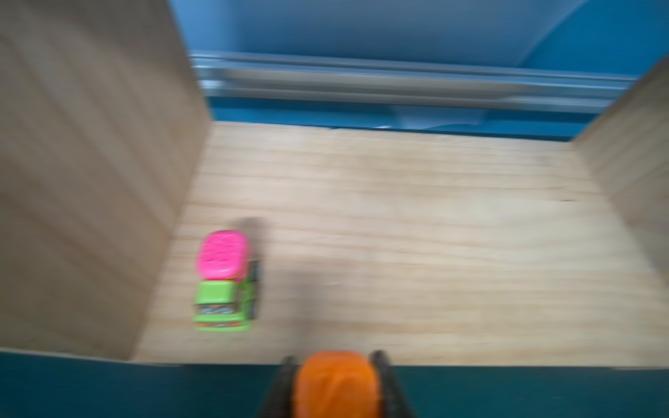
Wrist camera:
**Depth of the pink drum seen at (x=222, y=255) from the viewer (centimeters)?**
The camera is 13.2 cm from the pink drum seen at (x=222, y=255).

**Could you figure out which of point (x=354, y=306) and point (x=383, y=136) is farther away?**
Point (x=383, y=136) is the more distant one.

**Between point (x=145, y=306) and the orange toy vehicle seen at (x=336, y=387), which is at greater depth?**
It would be point (x=145, y=306).

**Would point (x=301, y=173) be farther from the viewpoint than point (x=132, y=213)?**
Yes

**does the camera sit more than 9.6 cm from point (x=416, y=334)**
Yes

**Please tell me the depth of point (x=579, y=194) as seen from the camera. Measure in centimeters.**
It's 22.1 cm away.

